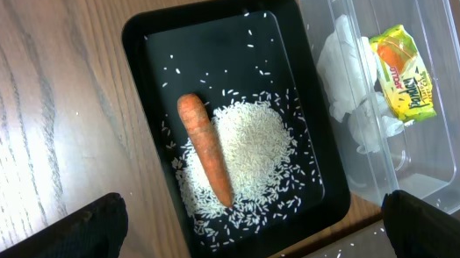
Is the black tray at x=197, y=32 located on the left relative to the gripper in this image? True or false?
true
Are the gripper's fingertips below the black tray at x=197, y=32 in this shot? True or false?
true
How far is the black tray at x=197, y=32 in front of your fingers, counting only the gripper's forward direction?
approximately 9.9 inches
